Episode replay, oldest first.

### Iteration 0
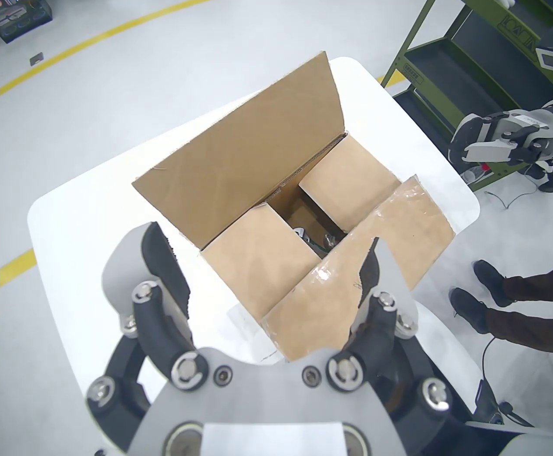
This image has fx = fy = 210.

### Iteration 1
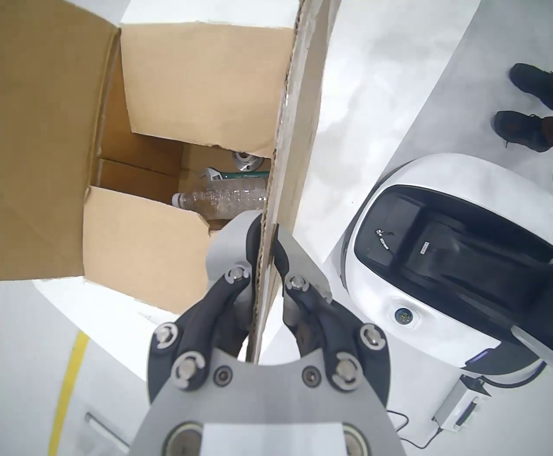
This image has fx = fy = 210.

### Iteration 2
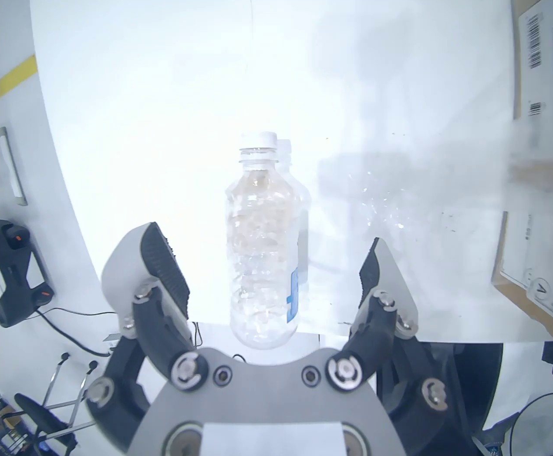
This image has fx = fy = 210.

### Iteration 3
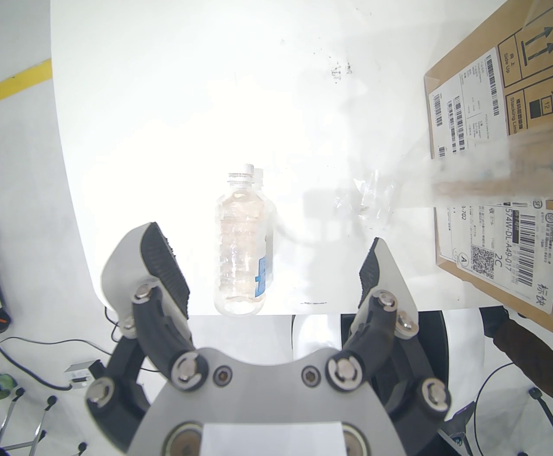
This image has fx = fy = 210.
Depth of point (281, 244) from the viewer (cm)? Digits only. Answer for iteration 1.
11.2

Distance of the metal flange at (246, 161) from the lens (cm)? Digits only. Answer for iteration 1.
33.3

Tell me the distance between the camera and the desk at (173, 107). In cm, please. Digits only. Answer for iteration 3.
26.7

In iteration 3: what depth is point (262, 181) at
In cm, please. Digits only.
27.8

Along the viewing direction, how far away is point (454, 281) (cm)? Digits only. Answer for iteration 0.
107.2

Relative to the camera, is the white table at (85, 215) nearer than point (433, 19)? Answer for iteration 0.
yes

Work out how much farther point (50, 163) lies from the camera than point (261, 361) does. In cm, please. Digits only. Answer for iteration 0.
73.7

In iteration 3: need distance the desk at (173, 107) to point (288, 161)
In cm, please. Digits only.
17.1

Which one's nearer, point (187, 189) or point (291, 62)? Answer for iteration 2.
point (291, 62)

